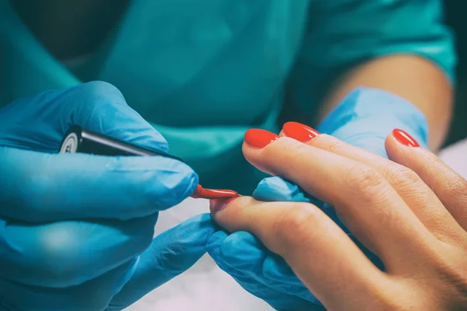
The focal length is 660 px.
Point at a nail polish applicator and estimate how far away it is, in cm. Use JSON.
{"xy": [124, 148], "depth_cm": 23.9}
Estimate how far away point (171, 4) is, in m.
0.322
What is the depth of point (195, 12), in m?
0.330
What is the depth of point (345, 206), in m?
0.244
